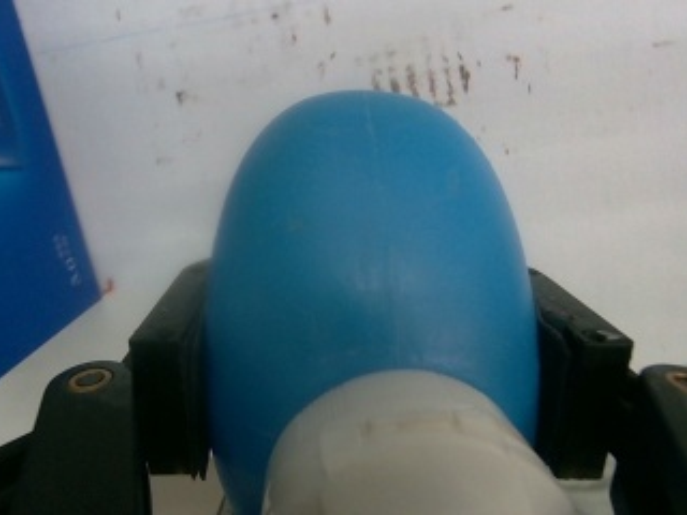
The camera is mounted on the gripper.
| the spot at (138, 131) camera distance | 11.3 inches. |
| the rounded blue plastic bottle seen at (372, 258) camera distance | 2.9 inches. |
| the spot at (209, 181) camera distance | 11.8 inches. |
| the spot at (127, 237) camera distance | 11.9 inches. |
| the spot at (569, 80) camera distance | 12.3 inches. |
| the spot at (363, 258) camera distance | 2.9 inches. |
